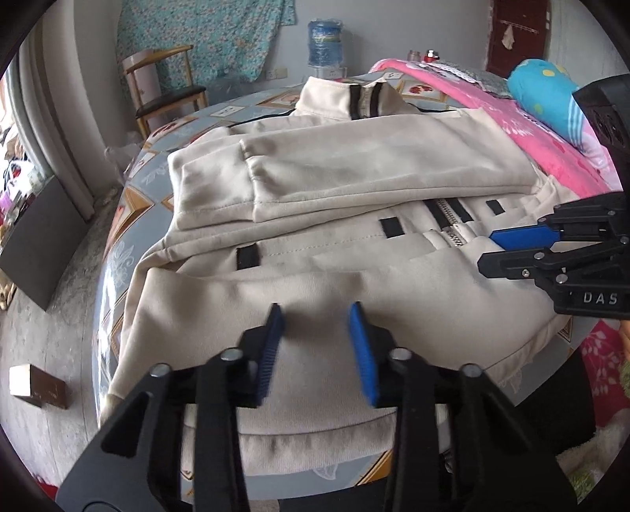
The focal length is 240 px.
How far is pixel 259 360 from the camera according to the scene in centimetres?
7.3

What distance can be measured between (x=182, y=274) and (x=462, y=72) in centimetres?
102.2

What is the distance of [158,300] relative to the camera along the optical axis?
123mm

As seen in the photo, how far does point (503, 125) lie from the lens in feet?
1.13

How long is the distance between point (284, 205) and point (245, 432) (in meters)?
0.15

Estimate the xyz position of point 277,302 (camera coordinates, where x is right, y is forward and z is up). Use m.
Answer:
(-0.022, 0.133, -0.029)

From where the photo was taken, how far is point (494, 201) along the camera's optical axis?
198mm

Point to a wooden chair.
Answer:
(165, 91)

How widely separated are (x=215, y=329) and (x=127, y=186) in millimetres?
310

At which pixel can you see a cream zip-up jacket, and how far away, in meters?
(354, 166), 0.228 meters

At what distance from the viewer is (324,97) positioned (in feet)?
1.00

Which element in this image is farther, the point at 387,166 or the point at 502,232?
the point at 387,166

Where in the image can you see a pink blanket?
(551, 149)

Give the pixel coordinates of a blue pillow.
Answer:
(543, 91)

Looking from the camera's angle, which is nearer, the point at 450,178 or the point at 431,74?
the point at 450,178

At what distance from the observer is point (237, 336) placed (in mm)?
120

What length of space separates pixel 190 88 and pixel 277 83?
828 millimetres

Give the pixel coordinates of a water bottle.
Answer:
(324, 43)

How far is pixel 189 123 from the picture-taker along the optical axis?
0.39 m

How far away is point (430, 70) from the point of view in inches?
24.88

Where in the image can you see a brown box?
(39, 386)

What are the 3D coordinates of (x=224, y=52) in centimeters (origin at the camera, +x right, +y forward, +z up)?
(-67.6, 124.1, 145.6)
